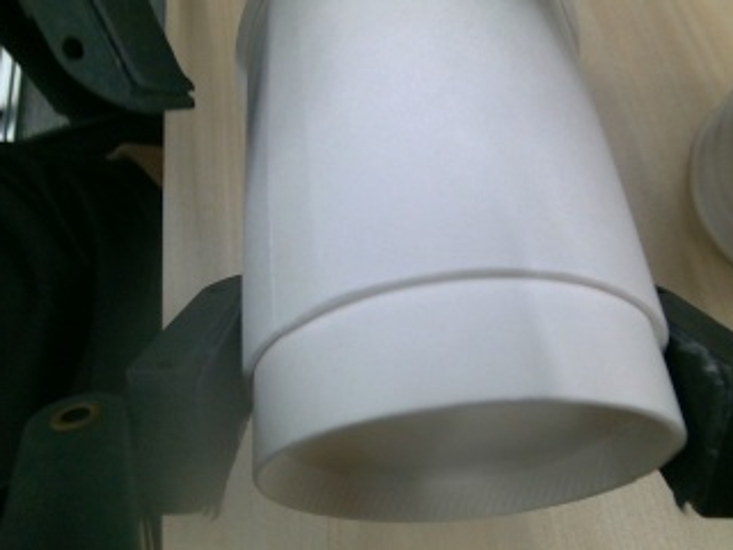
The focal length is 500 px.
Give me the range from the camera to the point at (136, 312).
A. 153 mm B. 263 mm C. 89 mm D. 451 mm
B.
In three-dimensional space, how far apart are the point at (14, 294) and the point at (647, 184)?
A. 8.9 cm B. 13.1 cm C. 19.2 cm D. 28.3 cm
D.
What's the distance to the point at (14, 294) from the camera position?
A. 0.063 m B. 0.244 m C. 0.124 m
B.
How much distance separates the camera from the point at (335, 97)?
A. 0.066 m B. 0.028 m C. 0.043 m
A.
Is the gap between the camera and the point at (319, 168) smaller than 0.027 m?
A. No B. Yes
A.
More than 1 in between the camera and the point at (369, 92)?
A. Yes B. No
A.
